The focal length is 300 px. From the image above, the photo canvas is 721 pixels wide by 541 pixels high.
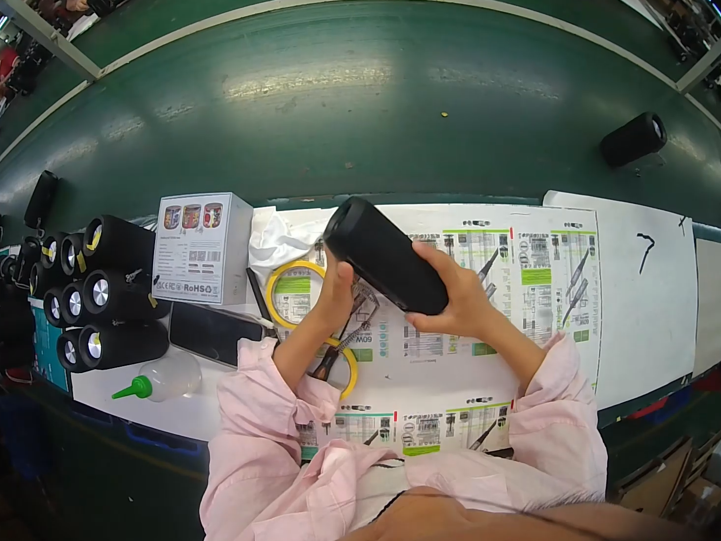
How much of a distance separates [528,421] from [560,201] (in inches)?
12.98

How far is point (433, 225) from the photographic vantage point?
40.6 cm

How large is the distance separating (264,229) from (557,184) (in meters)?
0.470

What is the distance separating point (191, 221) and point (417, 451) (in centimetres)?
44.8

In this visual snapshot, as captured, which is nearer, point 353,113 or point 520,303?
point 520,303

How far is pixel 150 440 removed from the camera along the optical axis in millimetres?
819

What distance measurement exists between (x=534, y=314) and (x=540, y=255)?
0.287ft

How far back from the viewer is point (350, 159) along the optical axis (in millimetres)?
429

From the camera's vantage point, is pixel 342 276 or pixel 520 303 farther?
pixel 520 303

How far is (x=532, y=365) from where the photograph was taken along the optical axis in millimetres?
331

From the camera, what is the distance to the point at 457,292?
315mm

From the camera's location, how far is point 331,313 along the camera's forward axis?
32.3 cm

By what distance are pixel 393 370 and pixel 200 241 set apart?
305 mm

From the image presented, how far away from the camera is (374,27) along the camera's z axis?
1.530ft

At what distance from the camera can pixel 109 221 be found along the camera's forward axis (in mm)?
279

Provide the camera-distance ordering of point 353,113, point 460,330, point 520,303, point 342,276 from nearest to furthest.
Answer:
1. point 342,276
2. point 460,330
3. point 520,303
4. point 353,113

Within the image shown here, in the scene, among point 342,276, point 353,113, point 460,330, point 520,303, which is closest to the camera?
point 342,276

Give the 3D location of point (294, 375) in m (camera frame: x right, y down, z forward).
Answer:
(-0.080, 0.130, 0.350)

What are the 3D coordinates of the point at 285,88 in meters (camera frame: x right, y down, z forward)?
(-0.127, -0.323, 0.449)

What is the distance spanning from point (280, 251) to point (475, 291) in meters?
0.254

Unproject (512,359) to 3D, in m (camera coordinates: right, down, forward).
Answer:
(0.194, 0.111, 0.333)

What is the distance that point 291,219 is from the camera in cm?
40.9

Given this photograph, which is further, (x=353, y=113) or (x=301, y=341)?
(x=353, y=113)
